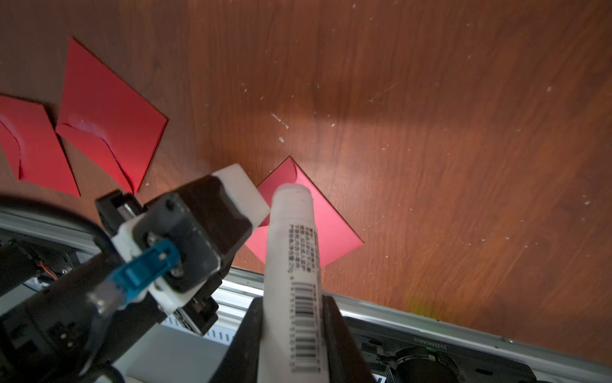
Measured at the fingertips, my distance to the red envelope at (49, 174) is 35.7 centimeters.
The gap from the gripper tips to the white glue stick is around 2.4 centimeters.
